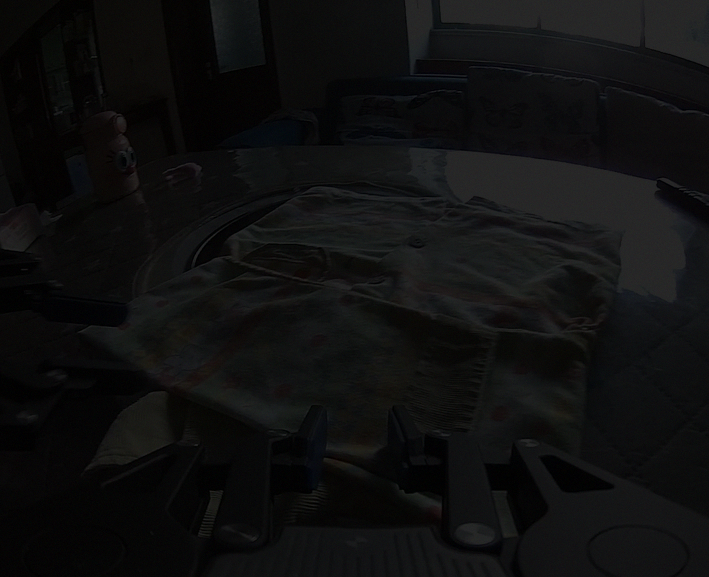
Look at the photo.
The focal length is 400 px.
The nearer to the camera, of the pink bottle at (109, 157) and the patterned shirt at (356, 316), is the patterned shirt.
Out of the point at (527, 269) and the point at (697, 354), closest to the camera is the point at (697, 354).
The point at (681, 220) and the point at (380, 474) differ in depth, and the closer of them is the point at (380, 474).
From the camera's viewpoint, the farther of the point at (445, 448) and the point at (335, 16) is the point at (335, 16).
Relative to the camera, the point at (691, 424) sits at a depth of 15.2 cm.
